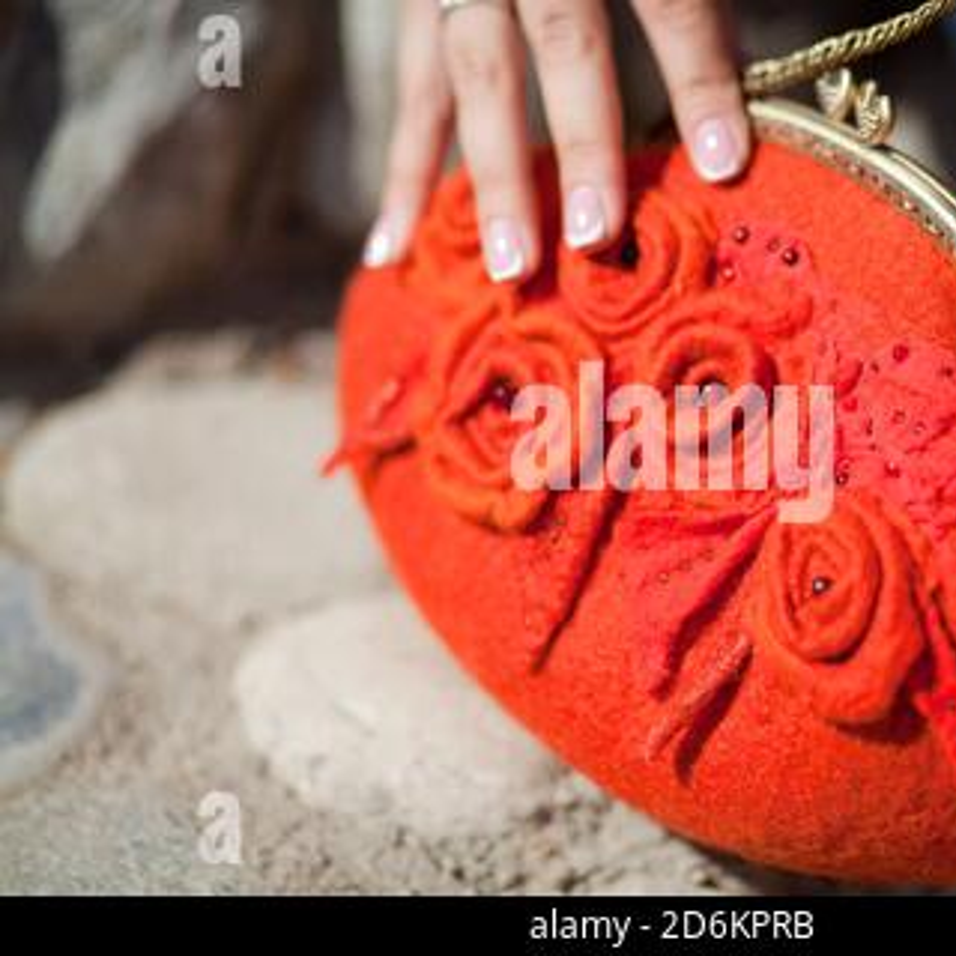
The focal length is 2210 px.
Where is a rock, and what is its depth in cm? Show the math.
Location: (386, 724)
Endpoints: (249, 652), (542, 805)
Apparent size = √((542 − 249)² + (805 − 652)²) = 331 px
Physical size ≈ 9.0 cm
Distance = focal length × physical size ÷ apparent size = 2210 × 9.0 ÷ 331 = 60.1 cm
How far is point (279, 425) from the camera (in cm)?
75.2
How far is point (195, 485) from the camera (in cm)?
71.5
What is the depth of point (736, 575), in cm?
50.6
